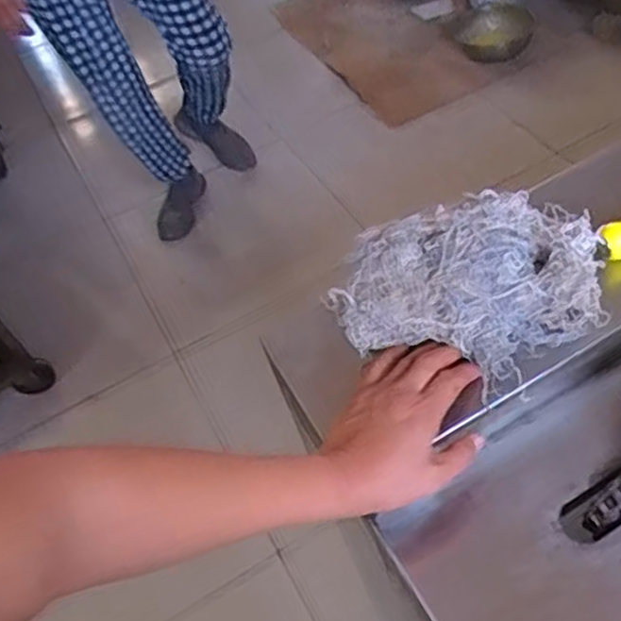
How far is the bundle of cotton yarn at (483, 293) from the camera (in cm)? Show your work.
Endpoints: (324, 296), (601, 295)
True span: about 22.8 cm
Apparent span = sqrt((601 - 324)^2 + (296 - 295)^2) = 277 px
Focal length: about 730 px
Depth = focal length * true span / apparent span = 730 * 22.8 / 277 = 60.1 cm
